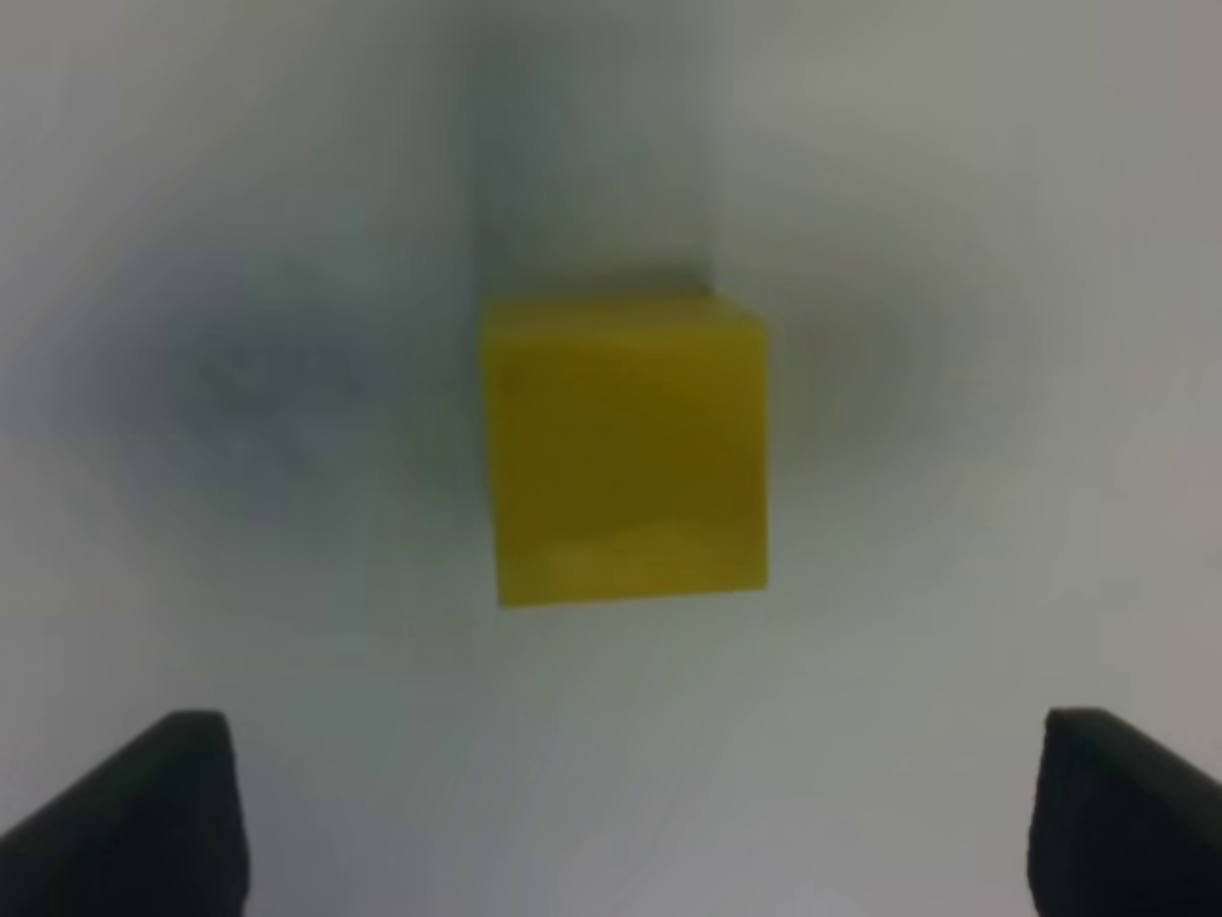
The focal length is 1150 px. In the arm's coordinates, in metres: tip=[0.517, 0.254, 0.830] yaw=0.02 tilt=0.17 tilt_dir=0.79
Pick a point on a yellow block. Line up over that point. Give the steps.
Yellow block: pixel (625, 405)
Going straight down, the gripper lands at: (601, 575)
Error right in the image ~ 0.004 m
Error up in the image ~ 0.026 m
Image right, in the arm's axes = (cos(yaw), sin(yaw)) = (cos(0.02), sin(0.02)) = (1.000, 0.020)
Image up, in the arm's axes = (-sin(yaw), cos(yaw)) = (-0.020, 1.000)
Move = error right * image right + error up * image up = 0.004 * (1.000, 0.020) + 0.026 * (-0.020, 1.000) = (0.003, 0.026) m
Target = tip + move = (0.517, 0.254) + (0.003, 0.026) = (0.520, 0.280) m
Length of the move = sqrt(0.003**2 + 0.026**2) = 0.026 m
Lined up already (within 0.02 m)? 0.026 >= 0.02, so no
